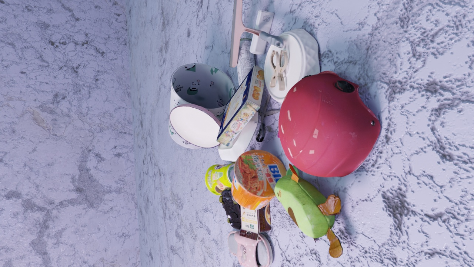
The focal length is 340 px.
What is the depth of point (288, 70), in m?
0.87
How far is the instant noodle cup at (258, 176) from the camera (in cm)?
95.8
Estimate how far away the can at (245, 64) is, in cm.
107.8
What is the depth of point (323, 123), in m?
0.65
